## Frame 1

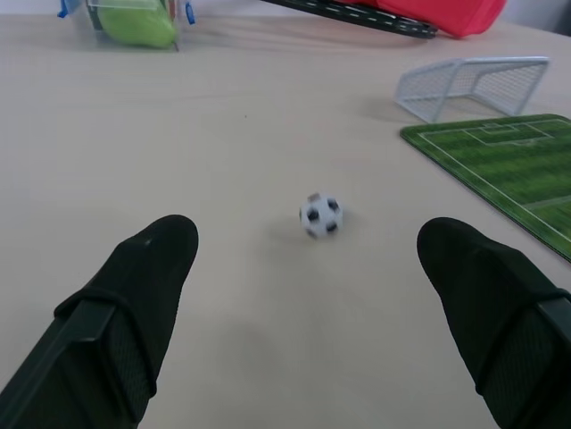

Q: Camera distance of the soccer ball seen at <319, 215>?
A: The soccer ball seen at <319, 215> sits about 7.0 in away.
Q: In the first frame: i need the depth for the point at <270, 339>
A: 5.0 in from the camera.
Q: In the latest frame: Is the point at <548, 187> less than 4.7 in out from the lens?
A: No.
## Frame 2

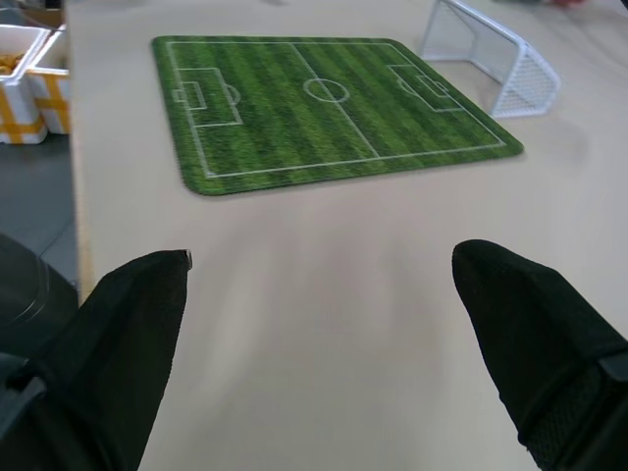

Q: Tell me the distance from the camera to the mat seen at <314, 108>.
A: Roughly 10.4 in from the viewpoint.
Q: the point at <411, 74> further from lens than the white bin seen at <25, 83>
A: No.
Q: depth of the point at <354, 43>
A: Approximately 14.2 in.
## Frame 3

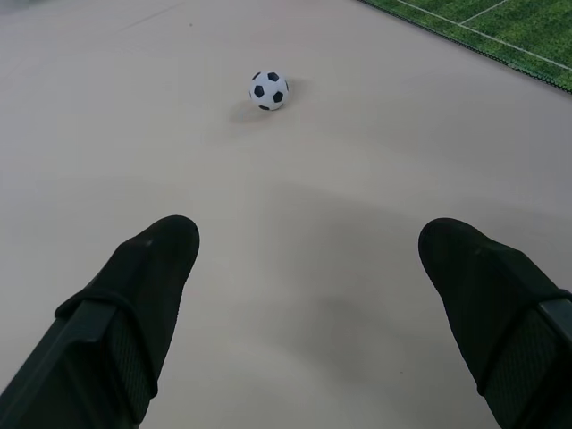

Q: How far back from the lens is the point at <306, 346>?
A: Approximately 4.7 in.
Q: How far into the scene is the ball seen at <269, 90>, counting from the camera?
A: Roughly 8.5 in from the viewpoint.
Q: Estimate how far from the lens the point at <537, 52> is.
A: Its depth is about 7.8 in.
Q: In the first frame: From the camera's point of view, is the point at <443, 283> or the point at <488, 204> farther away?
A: The point at <488, 204> is further.
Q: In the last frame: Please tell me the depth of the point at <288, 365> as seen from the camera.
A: 4.6 in, roughly.
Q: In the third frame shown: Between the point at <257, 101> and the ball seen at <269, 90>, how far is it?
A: Best guess: 0.4 in.
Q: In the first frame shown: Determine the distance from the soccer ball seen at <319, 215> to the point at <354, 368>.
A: Close to 3.1 in.
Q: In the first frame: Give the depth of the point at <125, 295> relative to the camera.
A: 2.5 in from the camera.
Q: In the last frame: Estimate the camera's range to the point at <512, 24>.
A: Somewhere near 8.7 in.
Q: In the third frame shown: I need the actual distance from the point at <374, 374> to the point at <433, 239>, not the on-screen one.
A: About 1.8 in apart.
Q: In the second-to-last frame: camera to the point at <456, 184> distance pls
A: 8.9 in or so.
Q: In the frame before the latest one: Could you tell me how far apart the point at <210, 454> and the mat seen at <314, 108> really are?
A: The distance is about 8.5 in.
